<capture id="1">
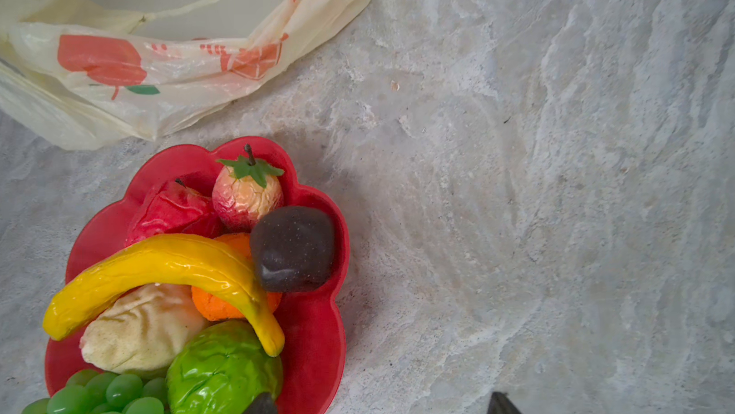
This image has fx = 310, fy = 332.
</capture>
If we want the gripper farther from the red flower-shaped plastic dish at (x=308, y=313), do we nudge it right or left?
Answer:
right
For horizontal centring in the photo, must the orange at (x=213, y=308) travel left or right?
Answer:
right
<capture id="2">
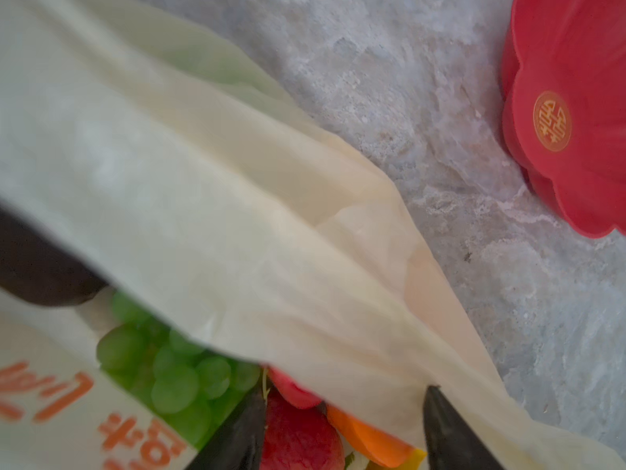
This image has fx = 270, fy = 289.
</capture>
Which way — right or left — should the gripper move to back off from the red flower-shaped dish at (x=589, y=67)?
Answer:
left
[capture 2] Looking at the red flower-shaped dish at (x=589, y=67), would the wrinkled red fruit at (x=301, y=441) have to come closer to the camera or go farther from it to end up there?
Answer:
farther
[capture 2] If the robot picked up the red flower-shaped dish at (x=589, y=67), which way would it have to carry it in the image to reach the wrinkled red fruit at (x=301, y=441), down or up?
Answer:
down
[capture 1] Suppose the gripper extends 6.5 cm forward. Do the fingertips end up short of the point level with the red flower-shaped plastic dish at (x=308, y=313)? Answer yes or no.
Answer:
yes
